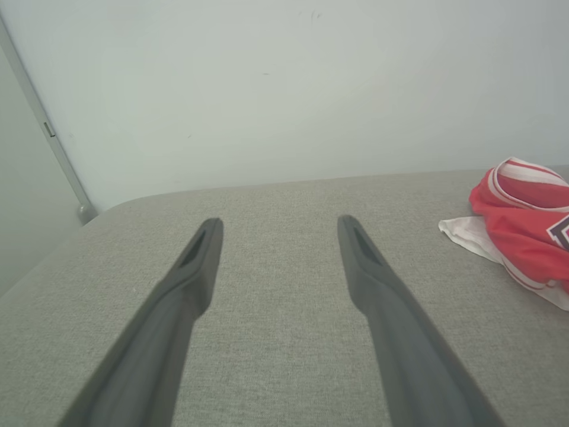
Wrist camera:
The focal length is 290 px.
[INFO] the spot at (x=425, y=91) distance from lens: 58.2 cm
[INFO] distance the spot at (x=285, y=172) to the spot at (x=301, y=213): 33.9 cm
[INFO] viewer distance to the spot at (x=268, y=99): 62.6 cm
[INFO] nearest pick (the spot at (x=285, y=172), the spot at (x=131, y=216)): the spot at (x=131, y=216)
